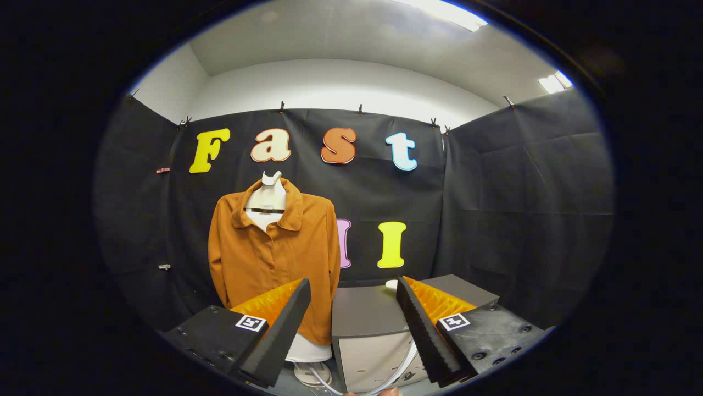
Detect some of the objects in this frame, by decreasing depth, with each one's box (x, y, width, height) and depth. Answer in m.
1. yellow letter: [378, 222, 28, 46]; 0.999 m
2. black curtain: [166, 109, 279, 203]; 0.983 m
3. pink letter: [337, 219, 14, 49]; 0.944 m
4. yellow letter: [251, 128, 40, 34]; 0.855 m
5. brown shirt: [208, 178, 132, 167]; 0.444 m

